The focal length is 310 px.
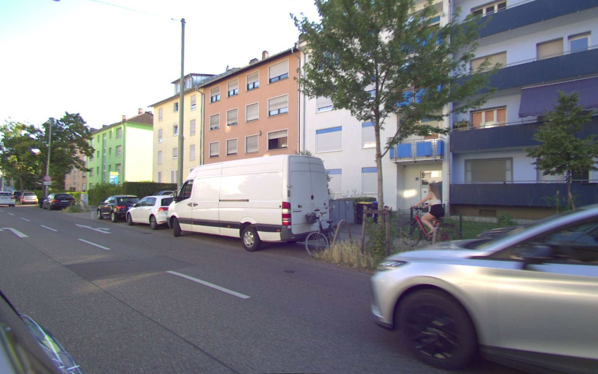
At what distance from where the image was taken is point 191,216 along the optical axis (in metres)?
10.7

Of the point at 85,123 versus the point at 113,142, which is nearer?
the point at 85,123

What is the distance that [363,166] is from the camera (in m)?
19.9

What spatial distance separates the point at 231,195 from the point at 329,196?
2893 mm

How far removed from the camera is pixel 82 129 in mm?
32477

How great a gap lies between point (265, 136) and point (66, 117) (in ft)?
75.4

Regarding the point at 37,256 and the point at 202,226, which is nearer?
the point at 37,256

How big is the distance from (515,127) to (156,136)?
125 feet

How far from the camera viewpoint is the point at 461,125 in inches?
662

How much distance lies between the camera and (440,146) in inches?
637

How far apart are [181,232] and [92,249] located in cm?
296

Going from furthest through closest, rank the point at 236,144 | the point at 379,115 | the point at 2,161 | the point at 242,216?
the point at 2,161, the point at 236,144, the point at 242,216, the point at 379,115

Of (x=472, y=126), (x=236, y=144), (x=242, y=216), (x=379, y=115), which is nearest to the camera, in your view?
(x=379, y=115)

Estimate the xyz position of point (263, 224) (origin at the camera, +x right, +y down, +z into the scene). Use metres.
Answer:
(-0.82, 1.00, 8.29)

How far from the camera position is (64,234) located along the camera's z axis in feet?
39.9

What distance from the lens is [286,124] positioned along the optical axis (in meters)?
24.6

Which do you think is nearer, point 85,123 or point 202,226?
point 202,226

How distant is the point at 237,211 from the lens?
9021mm

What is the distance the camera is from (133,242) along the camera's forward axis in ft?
34.8

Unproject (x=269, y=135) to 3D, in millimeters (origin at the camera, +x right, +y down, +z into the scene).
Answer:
(-2099, -4133, 26018)

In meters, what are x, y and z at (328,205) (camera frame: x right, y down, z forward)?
(0.98, 0.54, 8.94)

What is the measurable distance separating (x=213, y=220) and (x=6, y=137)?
47021 mm

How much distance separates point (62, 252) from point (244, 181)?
4.98 metres
